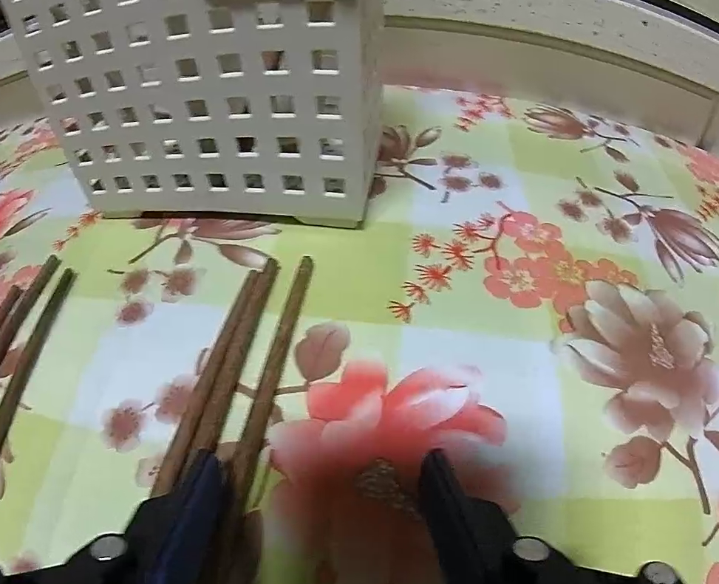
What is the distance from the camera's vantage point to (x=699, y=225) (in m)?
0.214

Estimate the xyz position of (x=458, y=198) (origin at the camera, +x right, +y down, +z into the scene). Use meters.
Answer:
(0.048, -0.046, 0.214)

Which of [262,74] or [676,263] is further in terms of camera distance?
[676,263]

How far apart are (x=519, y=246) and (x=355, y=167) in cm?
7.9

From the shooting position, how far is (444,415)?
13.8cm

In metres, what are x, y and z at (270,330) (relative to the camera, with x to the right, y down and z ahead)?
(-0.032, 0.014, 0.161)

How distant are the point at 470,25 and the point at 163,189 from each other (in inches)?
8.62

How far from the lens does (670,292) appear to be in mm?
177

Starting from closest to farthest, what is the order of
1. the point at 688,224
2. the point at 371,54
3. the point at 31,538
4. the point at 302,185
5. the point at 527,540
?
1. the point at 527,540
2. the point at 31,538
3. the point at 371,54
4. the point at 302,185
5. the point at 688,224

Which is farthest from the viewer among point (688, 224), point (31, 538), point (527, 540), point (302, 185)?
point (688, 224)

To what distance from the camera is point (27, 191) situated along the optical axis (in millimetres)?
244

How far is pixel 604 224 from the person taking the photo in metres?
0.206

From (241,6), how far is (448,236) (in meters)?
0.125

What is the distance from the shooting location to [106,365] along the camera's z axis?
0.493 feet

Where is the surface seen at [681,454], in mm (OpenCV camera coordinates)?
(117, 53, 125)

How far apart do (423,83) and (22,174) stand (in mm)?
302

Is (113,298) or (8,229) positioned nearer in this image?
(113,298)

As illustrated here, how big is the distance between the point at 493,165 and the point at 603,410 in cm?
14.7

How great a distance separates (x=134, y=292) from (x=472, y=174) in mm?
174

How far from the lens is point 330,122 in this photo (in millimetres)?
158

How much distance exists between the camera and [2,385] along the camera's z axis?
143 mm

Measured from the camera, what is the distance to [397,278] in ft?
0.585

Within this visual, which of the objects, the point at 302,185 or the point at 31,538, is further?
the point at 302,185
